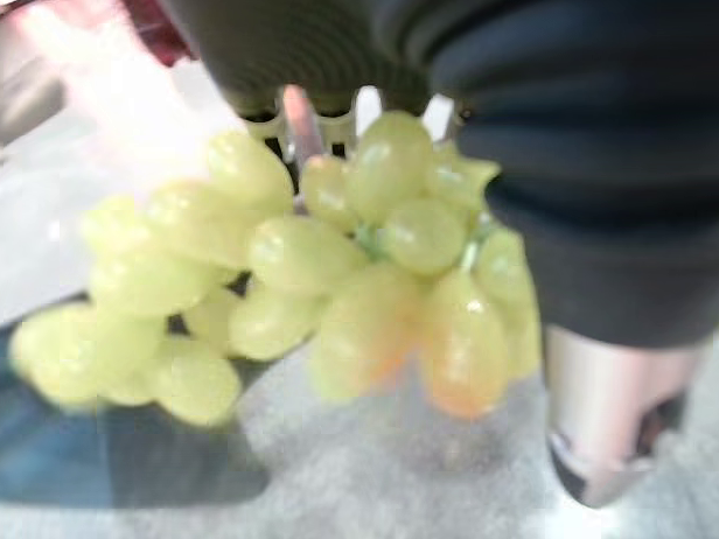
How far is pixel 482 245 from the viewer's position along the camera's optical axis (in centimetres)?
9.9

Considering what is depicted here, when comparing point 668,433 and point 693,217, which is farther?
point 668,433

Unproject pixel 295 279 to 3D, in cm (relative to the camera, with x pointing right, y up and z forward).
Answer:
(-1.6, -0.3, 9.5)

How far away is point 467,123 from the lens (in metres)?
0.060

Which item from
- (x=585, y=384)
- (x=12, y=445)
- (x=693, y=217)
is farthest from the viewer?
(x=12, y=445)

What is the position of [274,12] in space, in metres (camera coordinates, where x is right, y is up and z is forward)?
(-0.016, 0.049, 0.072)

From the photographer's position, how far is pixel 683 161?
0.137 feet

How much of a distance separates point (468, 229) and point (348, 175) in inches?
1.45

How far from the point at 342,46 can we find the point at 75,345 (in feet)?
0.356

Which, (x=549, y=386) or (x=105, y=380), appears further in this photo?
(x=105, y=380)

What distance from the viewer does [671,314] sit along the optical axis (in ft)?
0.166

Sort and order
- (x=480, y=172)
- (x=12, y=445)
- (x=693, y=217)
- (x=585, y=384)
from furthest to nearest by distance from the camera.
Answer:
(x=12, y=445) > (x=480, y=172) > (x=585, y=384) > (x=693, y=217)

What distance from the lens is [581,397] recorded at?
0.068 meters

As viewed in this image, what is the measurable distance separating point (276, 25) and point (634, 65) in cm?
6.4

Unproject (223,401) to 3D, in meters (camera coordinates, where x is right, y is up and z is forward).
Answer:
(-0.043, -0.042, 0.114)

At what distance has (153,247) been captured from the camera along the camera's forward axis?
4.01 inches

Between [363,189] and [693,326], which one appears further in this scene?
[363,189]

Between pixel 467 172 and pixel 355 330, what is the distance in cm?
5.1

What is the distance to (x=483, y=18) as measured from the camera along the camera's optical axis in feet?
0.160

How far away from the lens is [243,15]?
73 mm

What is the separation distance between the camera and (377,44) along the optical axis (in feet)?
0.215

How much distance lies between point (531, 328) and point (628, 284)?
0.146 ft
